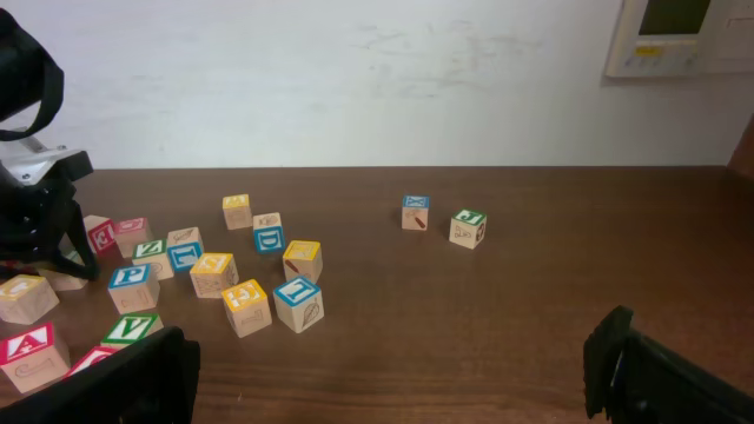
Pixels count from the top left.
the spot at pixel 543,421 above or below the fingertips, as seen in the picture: below
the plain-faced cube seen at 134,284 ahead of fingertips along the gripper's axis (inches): 8.1
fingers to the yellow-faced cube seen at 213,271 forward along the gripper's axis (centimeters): 22.2
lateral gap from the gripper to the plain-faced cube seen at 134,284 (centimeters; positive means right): -21.3
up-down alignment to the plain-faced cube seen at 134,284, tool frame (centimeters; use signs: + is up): -12.8
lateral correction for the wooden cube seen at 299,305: left
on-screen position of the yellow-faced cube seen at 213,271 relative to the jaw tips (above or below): above
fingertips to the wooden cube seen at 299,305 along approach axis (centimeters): 18.0
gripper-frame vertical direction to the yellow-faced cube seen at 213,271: down
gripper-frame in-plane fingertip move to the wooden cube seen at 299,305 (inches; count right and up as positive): [-2.4, -5.1]
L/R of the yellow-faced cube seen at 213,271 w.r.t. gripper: left
